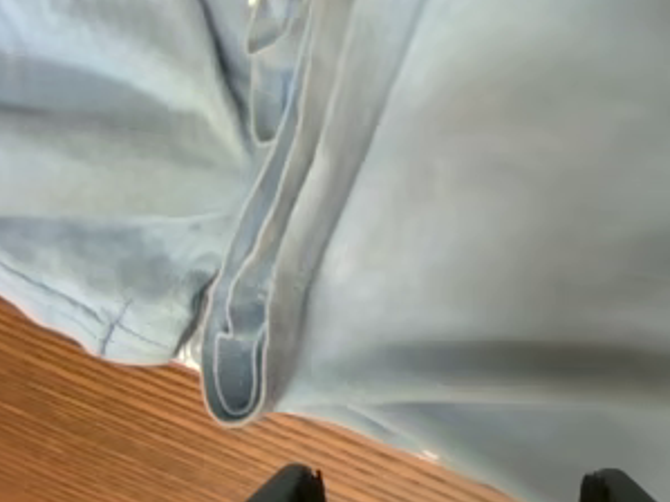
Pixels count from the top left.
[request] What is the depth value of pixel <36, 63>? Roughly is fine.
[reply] Somewhere near 10 inches.
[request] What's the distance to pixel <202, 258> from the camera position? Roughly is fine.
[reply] It's about 10 inches away.
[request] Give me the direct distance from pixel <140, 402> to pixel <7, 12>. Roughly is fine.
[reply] They're about 5 inches apart.
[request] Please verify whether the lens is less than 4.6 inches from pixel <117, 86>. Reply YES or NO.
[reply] NO
